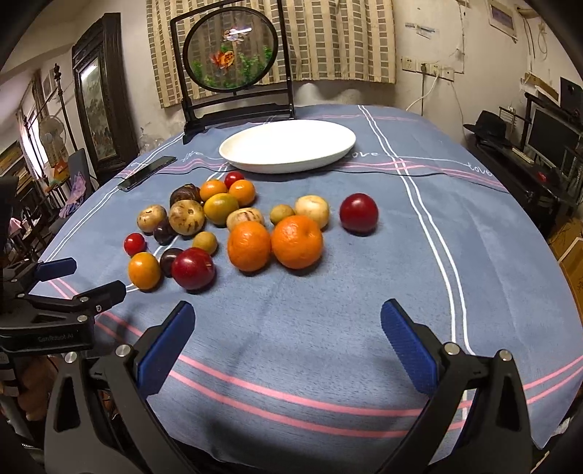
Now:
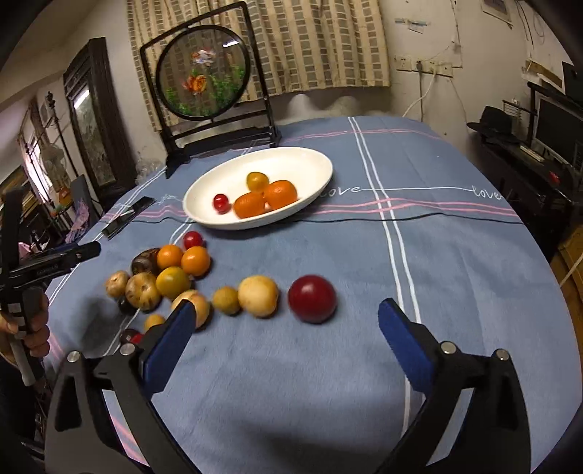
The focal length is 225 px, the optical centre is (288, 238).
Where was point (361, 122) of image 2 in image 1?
[370, 110]
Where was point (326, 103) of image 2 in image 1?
[332, 94]
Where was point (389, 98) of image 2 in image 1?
[393, 94]
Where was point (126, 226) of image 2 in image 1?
[148, 178]
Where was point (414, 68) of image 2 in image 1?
[419, 69]
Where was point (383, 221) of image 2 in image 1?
[400, 175]
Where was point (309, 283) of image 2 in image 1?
[358, 198]
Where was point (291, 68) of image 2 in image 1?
[303, 58]
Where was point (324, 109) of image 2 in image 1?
[329, 99]
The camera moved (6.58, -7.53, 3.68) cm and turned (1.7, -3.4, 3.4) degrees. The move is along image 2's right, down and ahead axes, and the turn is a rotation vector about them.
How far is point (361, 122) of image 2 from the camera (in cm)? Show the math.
Same point in image 1: (370, 110)
Lens distortion: too large to triangulate
Depth: about 56.5 cm
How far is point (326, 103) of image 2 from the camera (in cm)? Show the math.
Same point in image 1: (332, 94)
Lens distortion: too large to triangulate
Depth: about 102.6 cm
